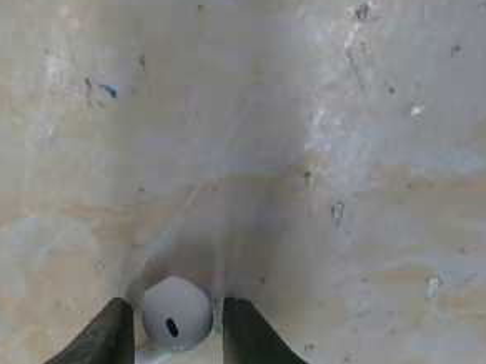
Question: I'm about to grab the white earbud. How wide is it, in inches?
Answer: It's about 0.6 in across.

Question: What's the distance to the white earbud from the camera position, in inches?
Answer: 5.7 in, roughly.

